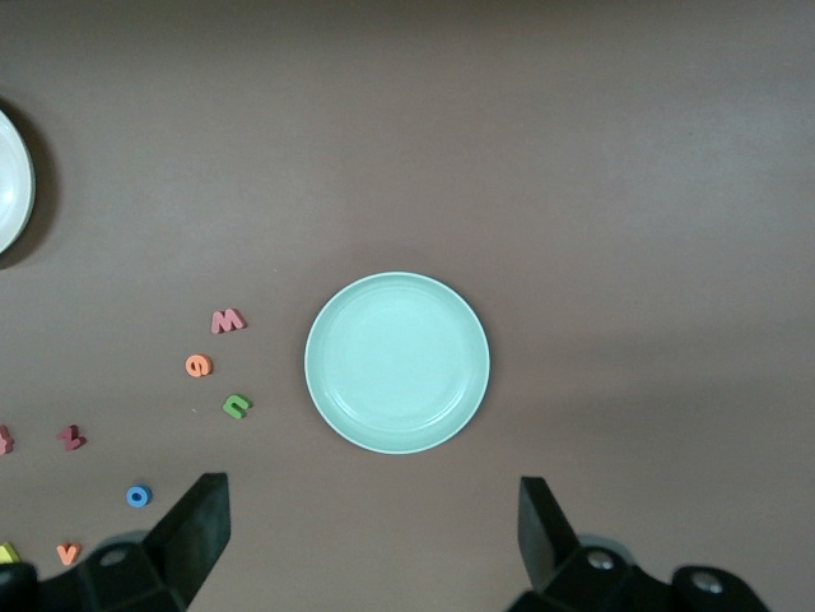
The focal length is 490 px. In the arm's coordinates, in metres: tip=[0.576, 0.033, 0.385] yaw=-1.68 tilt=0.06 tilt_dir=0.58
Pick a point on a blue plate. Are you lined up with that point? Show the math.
Blue plate: pixel (397, 351)
Where the gripper would land: (410, 337)
Error right in the picture ≈ -0.014 m
Error up in the picture ≈ -0.016 m
Picture right, in the arm's axes = (cos(yaw), sin(yaw)) = (cos(-1.68), sin(-1.68)) = (-0.109, -0.994)
Picture up, in the arm's axes = (-sin(yaw), cos(yaw)) = (0.994, -0.109)
Move = error right × picture right + error up × picture up = -0.014 × (-0.109, -0.994) + (-0.016) × (0.994, -0.109) = (-0.014, 0.016) m
Target = tip + move = (0.576, 0.033) + (-0.014, 0.016) = (0.562, 0.049) m
Length of the move = √((-0.014)² + 0.016²) = 0.021 m
Lined up (within 0.02 m)? 0.021 ≥ 0.02, so no
